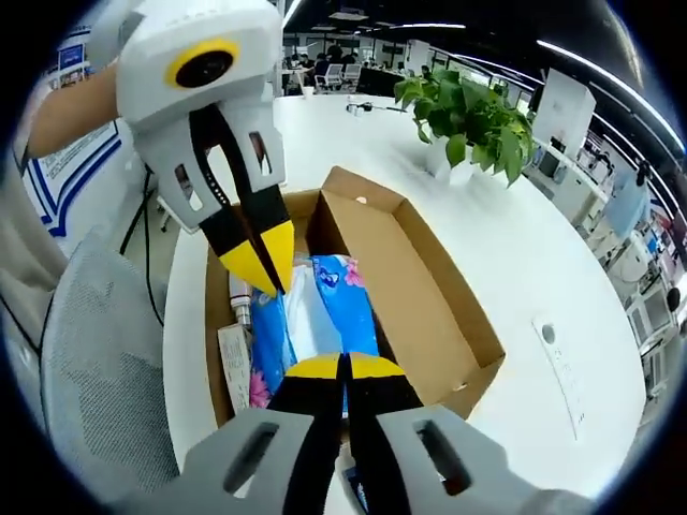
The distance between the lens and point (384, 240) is 30.3cm.
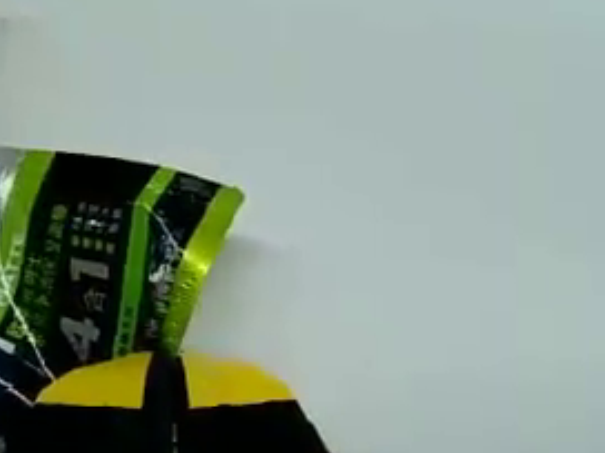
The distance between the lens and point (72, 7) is 21.5cm.
